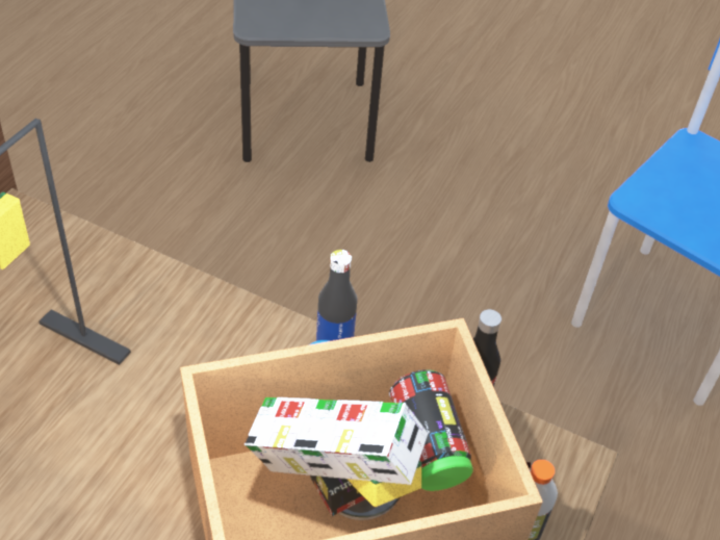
Input: Estimate the true distance between the point at <465, 423> and the point at <392, 497>. Reply in plain English.
Output: The real-world distance between the point at <465, 423> and the point at <392, 497> is approximately 0.7 feet.
Input: Need depth of the box @ <338, 439> from the camera. Reply in plain English.
Output: The box @ <338, 439> appears at a camera distance of 4.1 feet.
Input: What is the distance between the camera and the sponge @ <2, 230>? Reply in plain English.
Output: The scene depth at the sponge @ <2, 230> is 4.4 feet.
